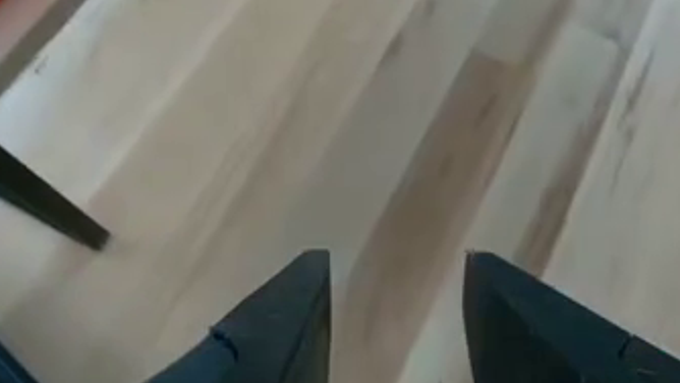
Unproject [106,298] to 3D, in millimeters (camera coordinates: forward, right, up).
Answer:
(329, -115, -53)

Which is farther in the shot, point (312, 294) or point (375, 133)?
point (375, 133)

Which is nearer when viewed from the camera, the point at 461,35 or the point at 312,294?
the point at 312,294

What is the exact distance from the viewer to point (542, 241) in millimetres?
352

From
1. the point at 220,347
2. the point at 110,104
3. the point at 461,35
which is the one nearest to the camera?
the point at 220,347

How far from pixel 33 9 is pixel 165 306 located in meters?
0.163

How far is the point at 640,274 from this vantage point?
347 mm

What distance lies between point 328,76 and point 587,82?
0.511 feet

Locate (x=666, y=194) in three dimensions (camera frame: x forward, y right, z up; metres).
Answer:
(0.366, 0.183, -0.002)

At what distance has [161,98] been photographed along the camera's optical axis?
0.374m

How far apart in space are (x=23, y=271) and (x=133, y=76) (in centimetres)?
12.3

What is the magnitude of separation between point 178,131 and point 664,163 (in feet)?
0.907

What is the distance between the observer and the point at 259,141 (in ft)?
1.203

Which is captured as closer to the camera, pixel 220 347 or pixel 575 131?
pixel 220 347

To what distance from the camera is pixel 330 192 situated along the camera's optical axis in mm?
357

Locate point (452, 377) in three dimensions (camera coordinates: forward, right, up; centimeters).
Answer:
(32.2, 5.5, -9.0)

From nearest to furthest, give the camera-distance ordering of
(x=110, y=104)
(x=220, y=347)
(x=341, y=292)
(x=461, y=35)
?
1. (x=220, y=347)
2. (x=341, y=292)
3. (x=110, y=104)
4. (x=461, y=35)

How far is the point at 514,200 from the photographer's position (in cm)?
36.0

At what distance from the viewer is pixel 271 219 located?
1.147 ft

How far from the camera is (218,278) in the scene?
0.336m

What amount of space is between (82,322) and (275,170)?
123 millimetres

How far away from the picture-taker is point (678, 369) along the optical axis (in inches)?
2.65
